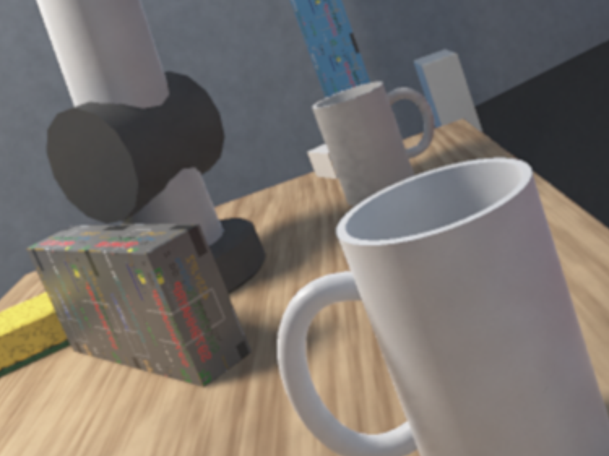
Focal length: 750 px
dist the box at (143, 299) to the mug at (466, 349)?
Answer:
about 26.4 cm
Distance of the mug at (466, 349) from the lens?
Answer:
about 23.7 cm
Compute the norm of the vector from point (142, 245) to point (405, 286).
Answer:
about 24.5 cm
Of point (135, 208) and the box at (143, 299), which lies nearer to the camera?
Answer:
the box at (143, 299)
